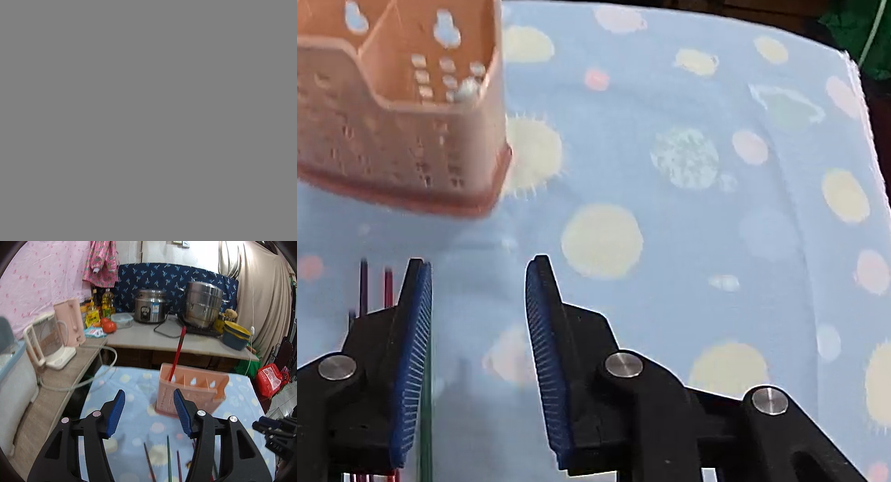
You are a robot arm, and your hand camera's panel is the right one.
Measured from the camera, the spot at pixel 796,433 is 71 mm away.
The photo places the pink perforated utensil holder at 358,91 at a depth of 201 mm.
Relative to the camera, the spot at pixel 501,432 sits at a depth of 254 mm.
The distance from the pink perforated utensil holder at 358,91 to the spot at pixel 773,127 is 309 mm.
